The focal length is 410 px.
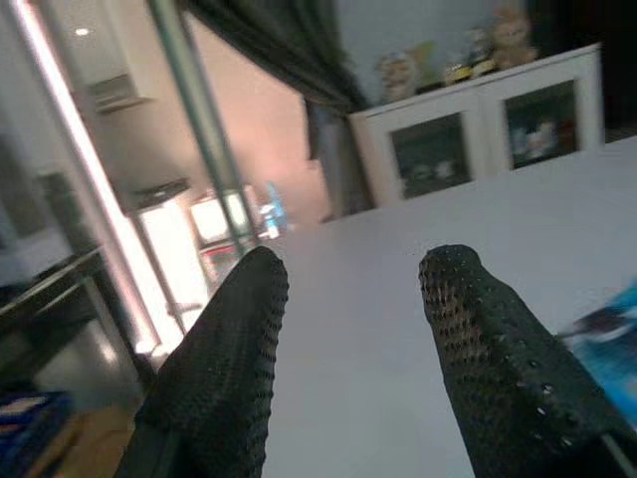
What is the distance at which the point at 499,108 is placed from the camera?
118.8 cm

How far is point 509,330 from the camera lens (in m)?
0.07

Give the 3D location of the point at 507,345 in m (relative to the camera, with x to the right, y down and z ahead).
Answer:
(0.029, 0.017, 0.063)

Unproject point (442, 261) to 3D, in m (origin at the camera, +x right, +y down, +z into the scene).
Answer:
(0.028, 0.005, 0.094)

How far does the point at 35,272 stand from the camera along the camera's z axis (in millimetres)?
1052

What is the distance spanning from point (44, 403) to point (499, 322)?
3.755 feet

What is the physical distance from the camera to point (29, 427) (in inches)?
34.56

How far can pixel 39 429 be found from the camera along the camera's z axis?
0.89 meters

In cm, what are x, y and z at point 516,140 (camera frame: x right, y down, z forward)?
(60.0, -30.0, 123.7)

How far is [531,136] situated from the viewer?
1.25 m

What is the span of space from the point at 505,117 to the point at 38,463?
1468 mm

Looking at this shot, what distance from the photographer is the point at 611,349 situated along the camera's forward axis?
257 mm

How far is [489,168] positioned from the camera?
1236 millimetres

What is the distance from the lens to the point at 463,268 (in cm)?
8.5

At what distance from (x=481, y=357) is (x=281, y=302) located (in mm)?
46
